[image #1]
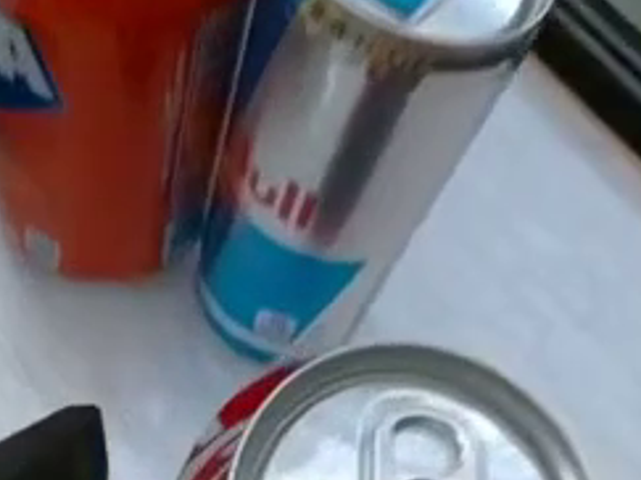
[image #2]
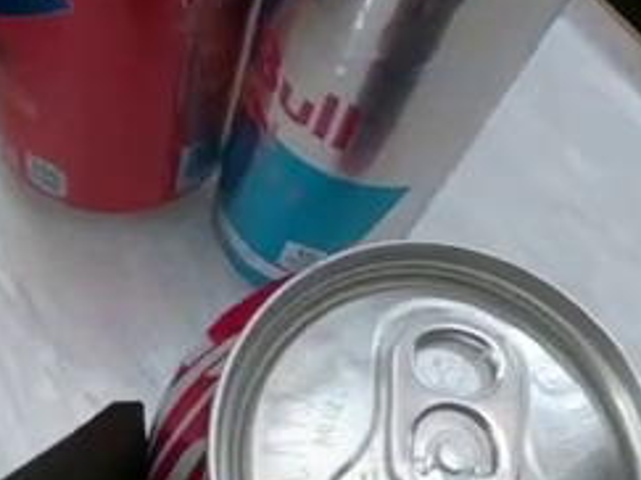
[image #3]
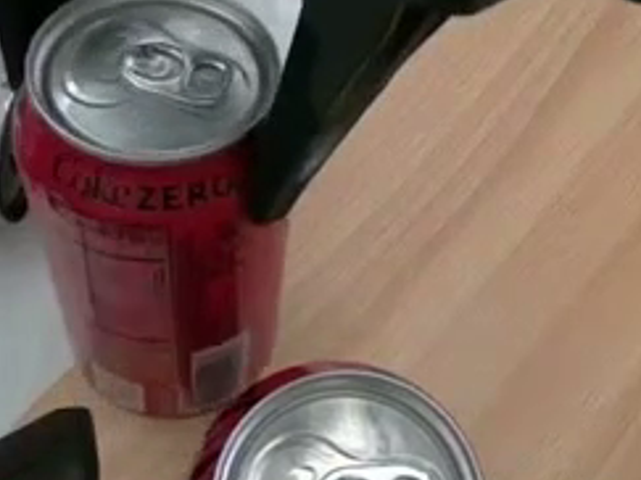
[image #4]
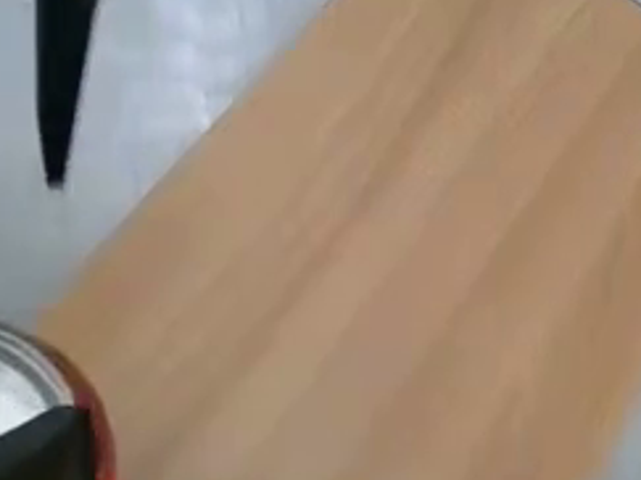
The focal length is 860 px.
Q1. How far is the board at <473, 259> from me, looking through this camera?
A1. 13.2 inches.

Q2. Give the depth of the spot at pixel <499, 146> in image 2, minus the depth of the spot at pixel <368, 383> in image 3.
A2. 4.1 inches.

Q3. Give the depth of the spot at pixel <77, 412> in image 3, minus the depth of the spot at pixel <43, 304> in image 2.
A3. -4.7 inches.

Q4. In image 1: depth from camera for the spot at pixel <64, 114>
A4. 7.4 inches.

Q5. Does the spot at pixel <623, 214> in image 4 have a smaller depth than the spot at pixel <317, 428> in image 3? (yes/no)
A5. No.

